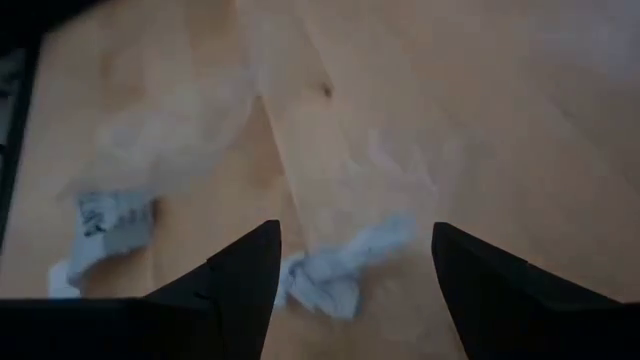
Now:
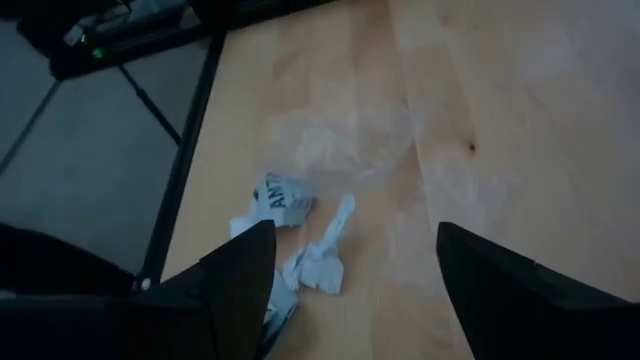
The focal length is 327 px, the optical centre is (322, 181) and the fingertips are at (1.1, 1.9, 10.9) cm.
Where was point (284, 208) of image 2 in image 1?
[104, 233]
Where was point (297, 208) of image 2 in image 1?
[128, 225]
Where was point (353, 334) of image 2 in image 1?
out of view
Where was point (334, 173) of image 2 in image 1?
[173, 165]
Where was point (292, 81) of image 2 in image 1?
[124, 72]
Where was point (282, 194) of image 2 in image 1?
[99, 215]
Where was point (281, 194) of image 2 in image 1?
[97, 215]
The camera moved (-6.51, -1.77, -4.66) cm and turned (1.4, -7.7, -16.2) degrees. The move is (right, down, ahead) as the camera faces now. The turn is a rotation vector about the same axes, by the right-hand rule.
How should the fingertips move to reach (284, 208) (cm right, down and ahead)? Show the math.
In image 1: (104, 233)
Lens distortion: small
Corrected for the turn = (104, 233) rotated by (-1.4, 7.7, 16.2) degrees = (156, 184)
Shift in x = 156 - 284 = -128 px
Pixels from centre = 156 - 322 = -166 px
Depth = (focal length * move right - pixels from centre * move ahead) / shift = (327 * (-6.51) - (-166) * (-4.66)) / (-128) = (-2128.77 - 773.56) / (-128) = -2902.33 / (-128) = 22.7 cm
Right of the camera = (x - centre x) * depth / focal length = (284 - 322) * 22.7 / 327 = -2.6 cm
Down from the camera = (y - centre y) * depth / focal length = (208 - 181) * 22.7 / 327 = 1.9 cm
From the fingertips = (right, down, depth) - fingertips = (-2.6, 1.9, 22.7) - (1.1, 1.9, 10.9) = (-3.7, 0.0, 11.8) cm
Between the fingers? no
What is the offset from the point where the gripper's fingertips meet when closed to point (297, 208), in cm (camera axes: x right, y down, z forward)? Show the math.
In image 1: (128, 225)
Lens distortion: small
Corrected for the turn = (128, 225) rotated by (-1.4, 7.7, 16.2) degrees = (177, 183)
Shift in x = 177 - 297 = -120 px
Pixels from centre = 177 - 322 = -145 px
Depth = (focal length * move right - pixels from centre * move ahead) / shift = (327 * (-6.51) - (-145) * (-4.66)) / (-120) = (-2128.77 - 675.7) / (-120) = -2804.47 / (-120) = 23.4 cm
Right of the camera = (x - centre x) * depth / focal length = (297 - 322) * 23.4 / 327 = -1.8 cm
Down from the camera = (y - centre y) * depth / focal length = (208 - 181) * 23.4 / 327 = 1.9 cm
From the fingertips = (right, down, depth) - fingertips = (-1.8, 1.9, 23.4) - (1.1, 1.9, 10.9) = (-2.9, 0.0, 12.5) cm
Between the fingers? no
